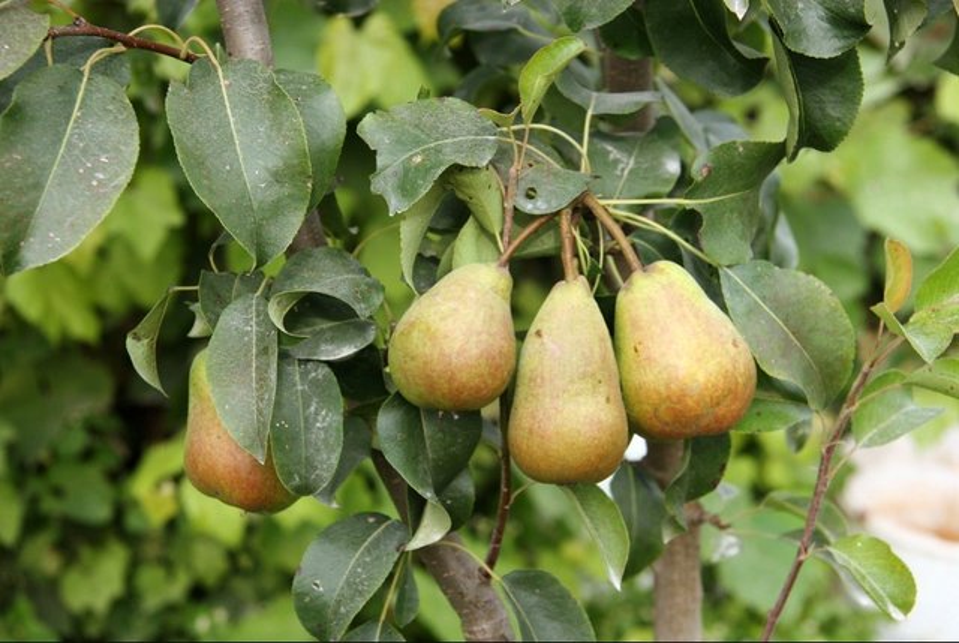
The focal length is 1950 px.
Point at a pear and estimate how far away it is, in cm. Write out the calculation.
Location: (568, 393)
Edges: (567, 483), (568, 281)
Apparent span = √((568 − 567)² + (483 − 281)²) = 202 px
Real span ≈ 8.9 cm
Depth = focal length × real span / apparent span = 1950 × 8.9 / 202 = 85.9 cm
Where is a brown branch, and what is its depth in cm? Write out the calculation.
Location: (823, 484)
Edges: (763, 640), (880, 334)
Apparent span = √((880 − 763)² + (640 − 334)²) = 328 px
Real span ≈ 17.6 cm
Depth = focal length × real span / apparent span = 1950 × 17.6 / 328 = 104.6 cm
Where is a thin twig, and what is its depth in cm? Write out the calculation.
Location: (120, 38)
Edges: (51, 27), (198, 56)
Apparent span = √((198 − 51)² + (56 − 27)²) = 150 px
Real span ≈ 6.9 cm
Depth = focal length × real span / apparent span = 1950 × 6.9 / 150 = 89.7 cm
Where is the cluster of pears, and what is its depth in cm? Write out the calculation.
Location: (576, 366)
Edges: (390, 351), (752, 378)
Apparent span = √((752 − 390)² + (378 − 351)²) = 363 px
Real span ≈ 16.0 cm
Depth = focal length × real span / apparent span = 1950 × 16.0 / 363 = 86.0 cm
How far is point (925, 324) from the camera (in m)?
0.947
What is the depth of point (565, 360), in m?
0.860
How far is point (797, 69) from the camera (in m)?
0.930
